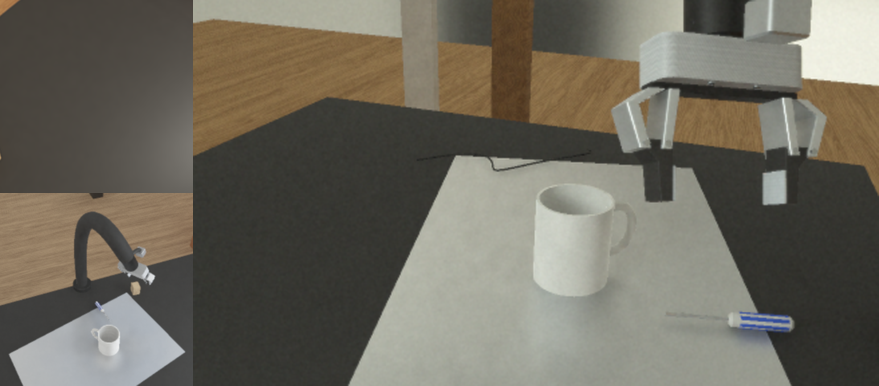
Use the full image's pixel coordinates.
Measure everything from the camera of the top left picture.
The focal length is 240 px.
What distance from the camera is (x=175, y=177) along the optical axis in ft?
1.12

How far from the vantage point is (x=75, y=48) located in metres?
0.40

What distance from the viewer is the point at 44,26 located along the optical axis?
0.41 m

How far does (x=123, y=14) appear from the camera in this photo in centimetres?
49.4

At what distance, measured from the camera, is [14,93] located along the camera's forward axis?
32.4 cm

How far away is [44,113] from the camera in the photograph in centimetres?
32.4
